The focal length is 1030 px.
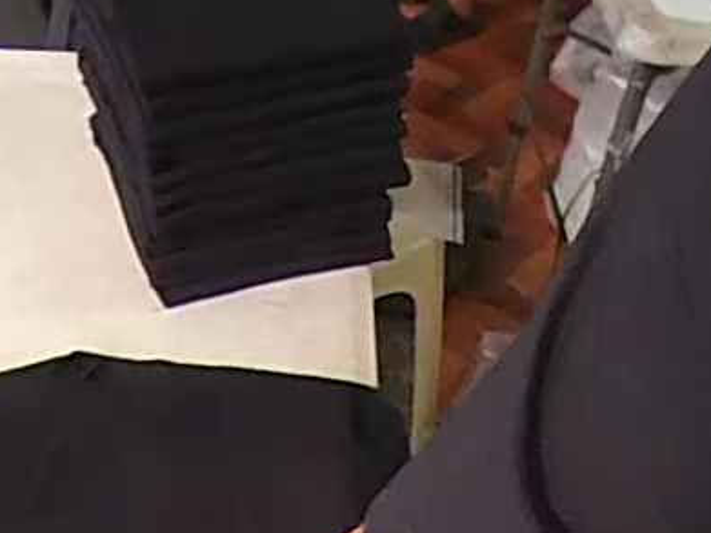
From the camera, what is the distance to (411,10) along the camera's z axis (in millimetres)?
2617

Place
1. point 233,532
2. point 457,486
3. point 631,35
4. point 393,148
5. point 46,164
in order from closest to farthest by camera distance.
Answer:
point 457,486
point 233,532
point 393,148
point 46,164
point 631,35

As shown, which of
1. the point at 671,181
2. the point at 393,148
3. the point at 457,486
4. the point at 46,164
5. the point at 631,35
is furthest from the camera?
the point at 631,35

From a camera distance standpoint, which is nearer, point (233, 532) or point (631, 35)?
point (233, 532)

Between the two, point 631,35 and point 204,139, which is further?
point 631,35

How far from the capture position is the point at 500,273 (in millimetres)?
2054

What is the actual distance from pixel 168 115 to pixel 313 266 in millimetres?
209

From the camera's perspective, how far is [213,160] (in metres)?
0.713

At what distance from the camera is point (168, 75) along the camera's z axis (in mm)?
648

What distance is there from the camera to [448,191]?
1.406 meters

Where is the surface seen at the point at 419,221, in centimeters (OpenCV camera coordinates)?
(8.3, -6.1, 136.0)

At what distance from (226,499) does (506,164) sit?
175.5 centimetres

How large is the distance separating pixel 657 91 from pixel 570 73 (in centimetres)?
45.3

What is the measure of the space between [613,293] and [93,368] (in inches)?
19.88

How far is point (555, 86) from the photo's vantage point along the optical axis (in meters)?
2.069

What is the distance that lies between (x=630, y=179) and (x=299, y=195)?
0.479 m

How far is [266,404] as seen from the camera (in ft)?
2.308

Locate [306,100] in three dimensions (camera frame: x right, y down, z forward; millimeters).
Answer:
(-34, -115, 708)

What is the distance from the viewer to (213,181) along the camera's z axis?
0.727 m

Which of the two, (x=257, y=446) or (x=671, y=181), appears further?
(x=257, y=446)

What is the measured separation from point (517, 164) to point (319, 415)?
1.623 m

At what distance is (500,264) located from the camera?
204.6cm

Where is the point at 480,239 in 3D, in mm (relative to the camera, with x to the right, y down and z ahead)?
(242, -55, 2025)
